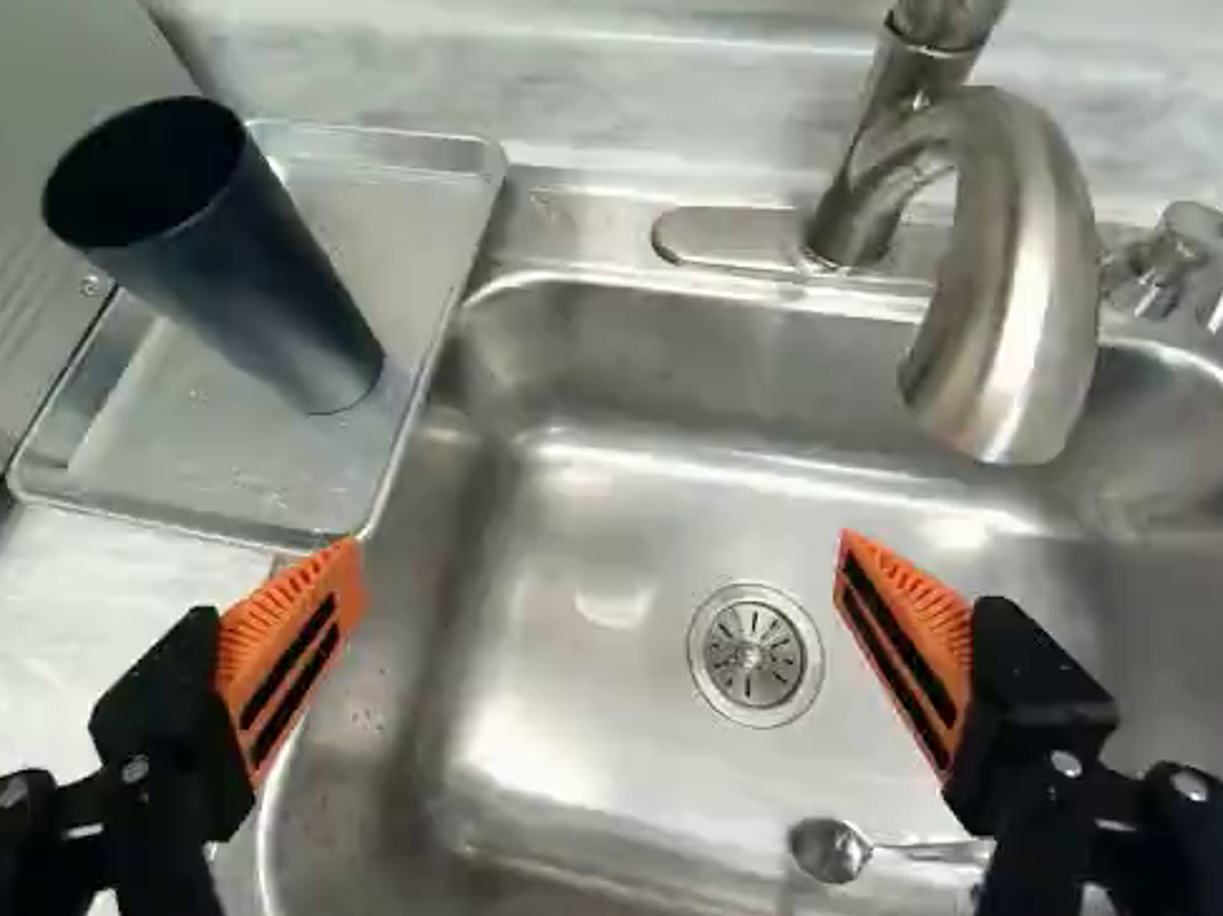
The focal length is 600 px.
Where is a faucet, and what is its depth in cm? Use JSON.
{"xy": [1012, 275], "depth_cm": 17.0}
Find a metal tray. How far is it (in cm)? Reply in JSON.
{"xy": [182, 444], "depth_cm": 37.9}
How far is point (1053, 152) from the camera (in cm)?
18.0
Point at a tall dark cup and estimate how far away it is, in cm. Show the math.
Pixel: (270, 275)
Edges: (180, 323), (285, 188)
Span in the image = √((285 - 180)² + (323 - 188)²) = 171 px
Actual span ≈ 7.9 cm
Depth = focal length × actual span / span in the image = 600 × 7.9 / 171 = 27.7 cm
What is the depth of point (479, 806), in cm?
46.4
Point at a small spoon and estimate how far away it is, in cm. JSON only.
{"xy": [829, 851], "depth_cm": 44.7}
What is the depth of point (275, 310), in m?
0.292
